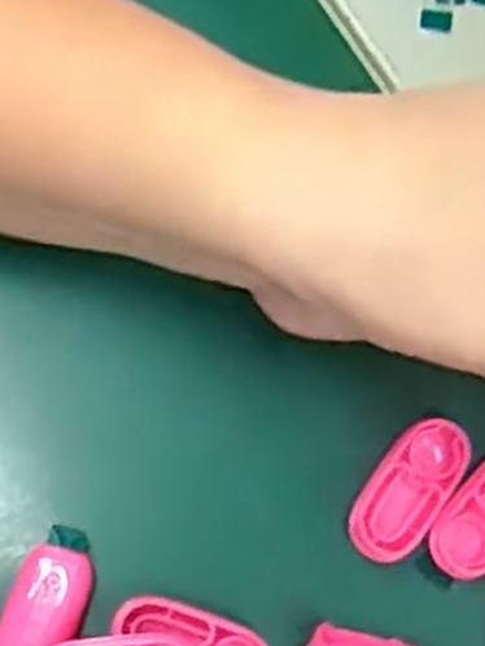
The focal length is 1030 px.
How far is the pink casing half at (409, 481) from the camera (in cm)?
22.4
